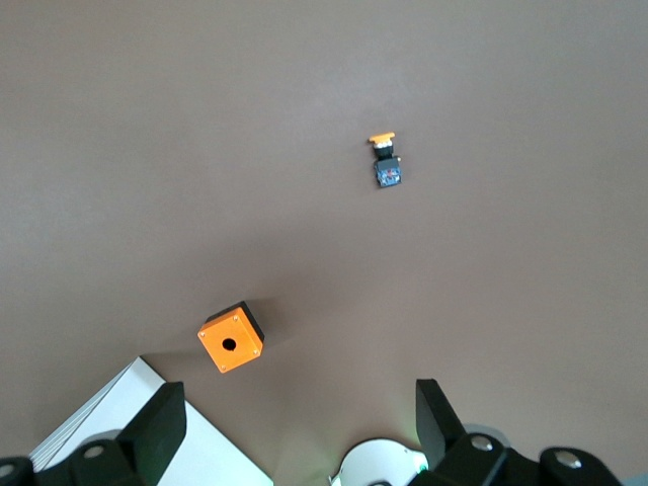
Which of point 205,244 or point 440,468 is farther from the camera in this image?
point 205,244

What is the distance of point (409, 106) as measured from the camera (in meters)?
0.600

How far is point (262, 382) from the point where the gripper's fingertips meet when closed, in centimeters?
57.1

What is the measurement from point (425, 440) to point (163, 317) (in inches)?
24.23

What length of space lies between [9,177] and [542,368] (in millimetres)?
950

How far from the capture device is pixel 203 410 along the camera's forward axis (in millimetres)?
703

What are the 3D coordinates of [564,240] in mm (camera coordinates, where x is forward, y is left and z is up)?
(655, -402, 7)

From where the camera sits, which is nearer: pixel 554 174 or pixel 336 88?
pixel 336 88

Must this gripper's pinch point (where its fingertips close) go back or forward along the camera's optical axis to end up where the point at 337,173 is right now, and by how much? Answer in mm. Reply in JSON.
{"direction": "forward", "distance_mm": 455}

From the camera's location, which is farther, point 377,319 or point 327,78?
point 377,319

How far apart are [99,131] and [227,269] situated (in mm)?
287

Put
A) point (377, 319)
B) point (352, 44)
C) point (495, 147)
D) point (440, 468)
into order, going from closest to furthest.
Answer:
1. point (440, 468)
2. point (352, 44)
3. point (495, 147)
4. point (377, 319)

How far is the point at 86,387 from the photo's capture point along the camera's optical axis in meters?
0.683

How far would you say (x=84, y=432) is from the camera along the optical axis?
1.601ft

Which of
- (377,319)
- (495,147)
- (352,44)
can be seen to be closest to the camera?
(352,44)

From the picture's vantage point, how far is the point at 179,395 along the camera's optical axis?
0.494 feet

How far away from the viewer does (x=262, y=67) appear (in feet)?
1.903

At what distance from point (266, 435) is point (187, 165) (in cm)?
50.0

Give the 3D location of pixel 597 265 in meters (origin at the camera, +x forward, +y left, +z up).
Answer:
(0.668, -0.467, -0.037)

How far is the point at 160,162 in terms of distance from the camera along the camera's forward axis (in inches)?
23.84

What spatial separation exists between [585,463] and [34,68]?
2.463 feet

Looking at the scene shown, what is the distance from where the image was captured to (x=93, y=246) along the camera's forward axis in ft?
2.069

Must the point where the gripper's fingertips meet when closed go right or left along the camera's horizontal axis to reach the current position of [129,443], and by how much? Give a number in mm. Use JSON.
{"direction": "left", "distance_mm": 47}

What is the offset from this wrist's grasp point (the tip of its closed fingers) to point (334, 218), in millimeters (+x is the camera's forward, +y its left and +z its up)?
(470, -24, 102)

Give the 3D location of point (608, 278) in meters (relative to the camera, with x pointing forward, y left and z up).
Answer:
(0.674, -0.489, -0.060)

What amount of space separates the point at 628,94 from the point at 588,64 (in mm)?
82

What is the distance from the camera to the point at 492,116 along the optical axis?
60.7 cm
